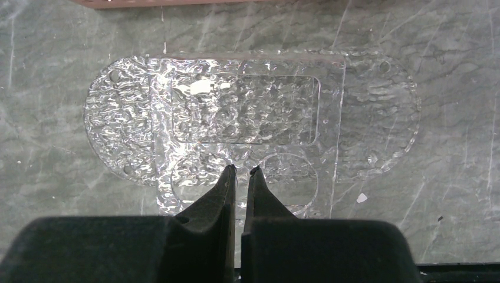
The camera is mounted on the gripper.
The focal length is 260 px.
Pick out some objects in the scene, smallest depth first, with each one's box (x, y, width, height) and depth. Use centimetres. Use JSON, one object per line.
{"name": "clear oval plastic sheet", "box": [149, 53, 197, 173], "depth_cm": 22.0}
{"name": "clear plastic plate", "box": [84, 48, 336, 139], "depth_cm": 22.3}

